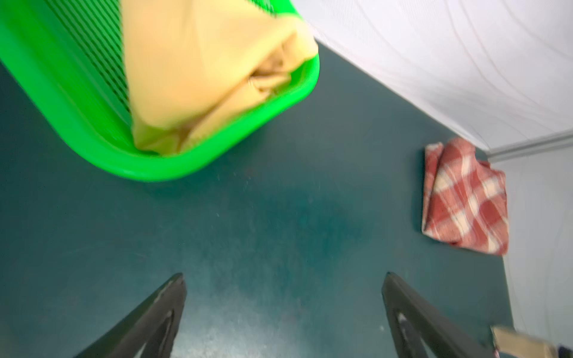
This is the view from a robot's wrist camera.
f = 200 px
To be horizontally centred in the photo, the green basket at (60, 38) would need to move right.
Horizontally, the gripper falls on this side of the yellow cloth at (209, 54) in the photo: right
